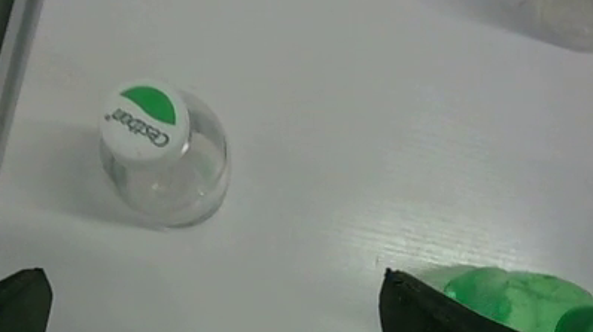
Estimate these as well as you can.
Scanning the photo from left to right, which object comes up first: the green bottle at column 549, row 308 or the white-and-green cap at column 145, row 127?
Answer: the white-and-green cap
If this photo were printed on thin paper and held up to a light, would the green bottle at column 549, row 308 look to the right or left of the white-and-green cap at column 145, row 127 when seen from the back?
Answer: left
